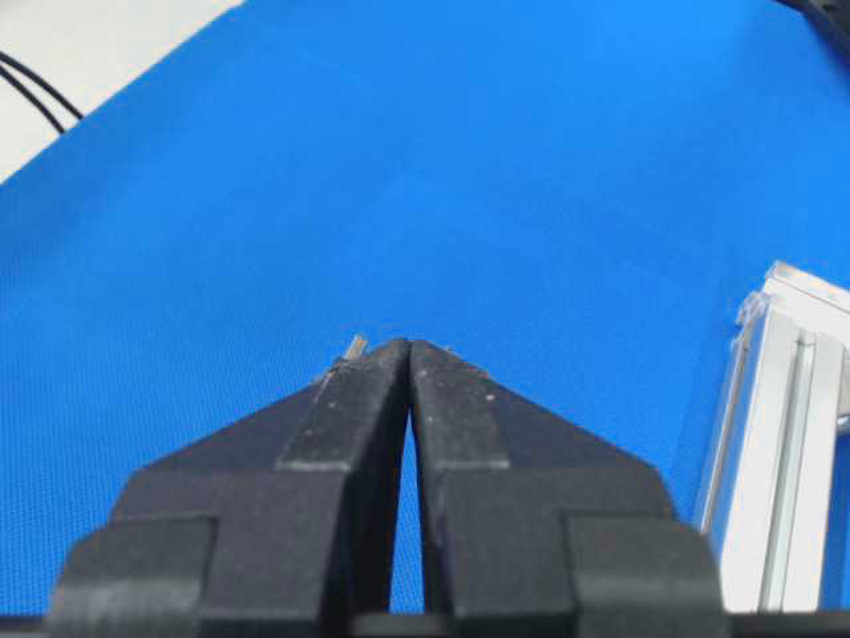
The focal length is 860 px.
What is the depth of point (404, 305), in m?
0.311
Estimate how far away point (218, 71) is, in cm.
37.9
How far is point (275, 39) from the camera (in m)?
0.405
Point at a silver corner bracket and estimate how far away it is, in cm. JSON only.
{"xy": [763, 501], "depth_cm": 26.1}
